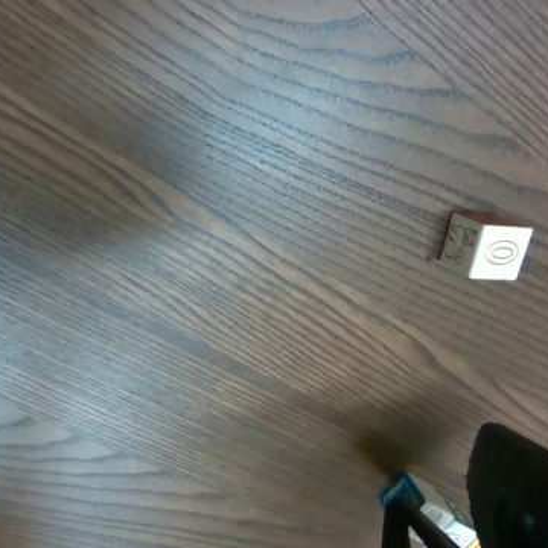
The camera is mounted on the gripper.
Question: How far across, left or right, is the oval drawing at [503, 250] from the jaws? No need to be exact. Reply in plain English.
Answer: Relative to the jaws, the side-to-side position of the oval drawing at [503, 250] is 0.16 m to the right.

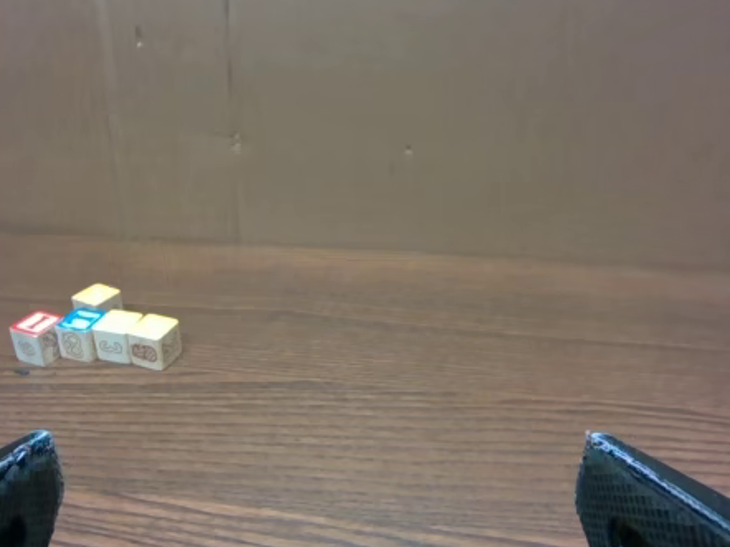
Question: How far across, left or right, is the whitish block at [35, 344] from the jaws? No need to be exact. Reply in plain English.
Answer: Relative to the jaws, the side-to-side position of the whitish block at [35, 344] is 0.22 m to the left.

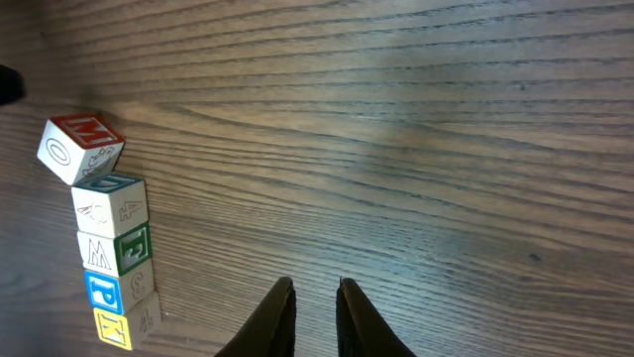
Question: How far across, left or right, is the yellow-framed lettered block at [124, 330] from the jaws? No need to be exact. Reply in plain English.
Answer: Relative to the jaws, the side-to-side position of the yellow-framed lettered block at [124, 330] is 0.13 m to the left.

